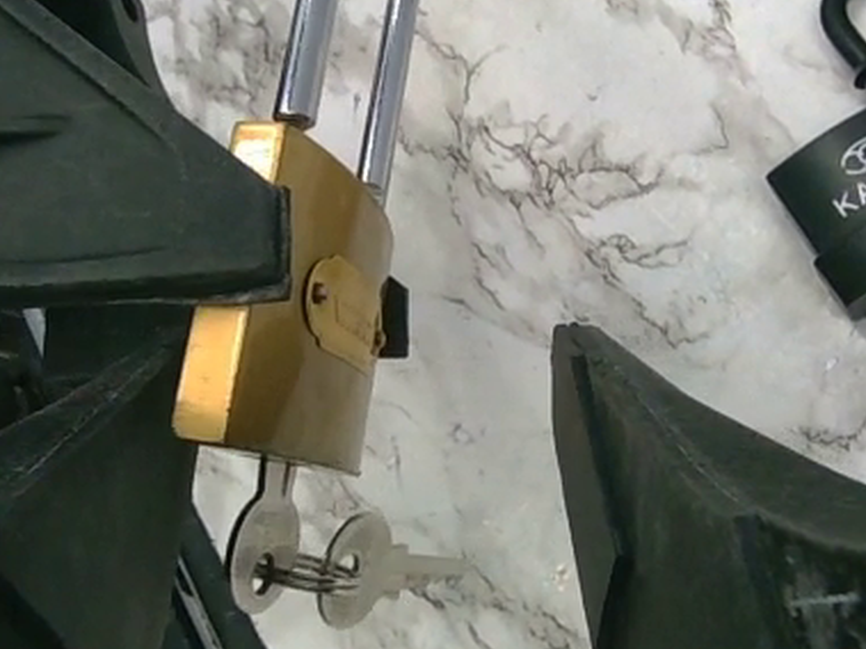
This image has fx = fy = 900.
Question: Would you be wrong to say the brass padlock is in neither the centre nor the right of the picture?
Answer: no

Question: Does the brass padlock appear somewhere other than right of the photo's centre?
Answer: yes

